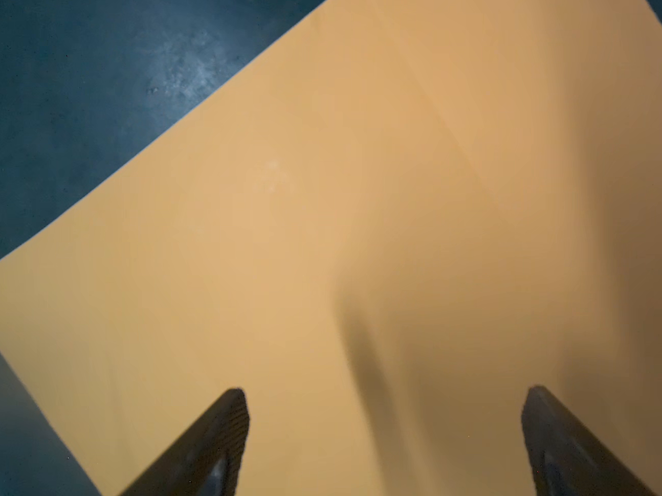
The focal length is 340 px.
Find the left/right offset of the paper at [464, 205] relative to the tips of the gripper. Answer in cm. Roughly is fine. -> 4 centimeters right
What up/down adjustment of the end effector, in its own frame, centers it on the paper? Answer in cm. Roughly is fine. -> 3 centimeters up
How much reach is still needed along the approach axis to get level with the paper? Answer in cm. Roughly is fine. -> 6 centimeters
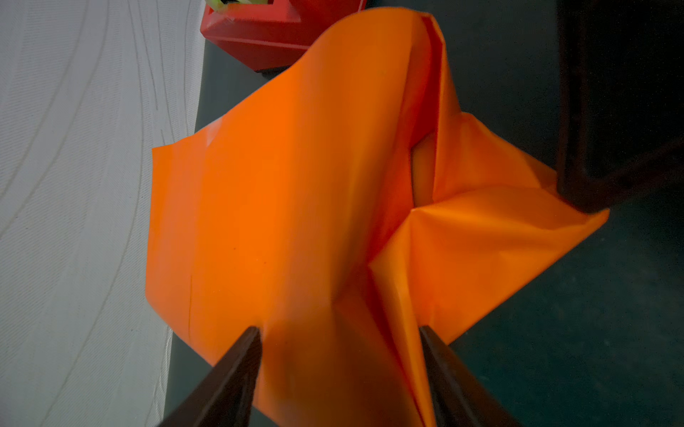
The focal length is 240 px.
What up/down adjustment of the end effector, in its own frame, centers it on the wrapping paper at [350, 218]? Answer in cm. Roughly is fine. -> 5 centimeters up
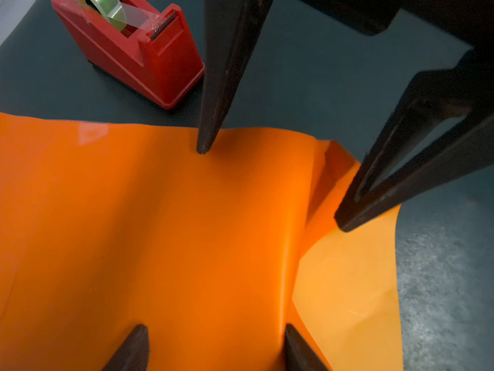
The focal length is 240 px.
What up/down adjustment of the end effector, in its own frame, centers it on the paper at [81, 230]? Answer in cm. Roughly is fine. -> 2 centimeters up
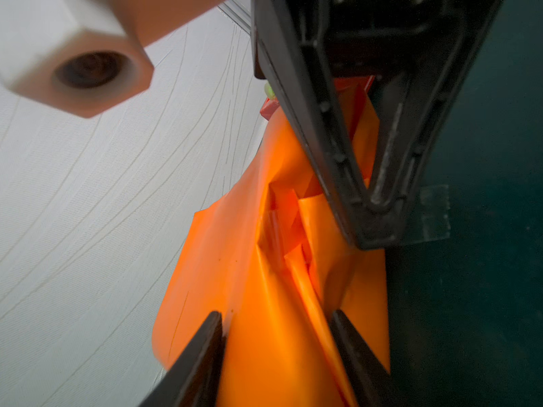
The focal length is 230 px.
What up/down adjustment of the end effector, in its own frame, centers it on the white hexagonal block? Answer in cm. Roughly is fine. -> 10 centimeters up
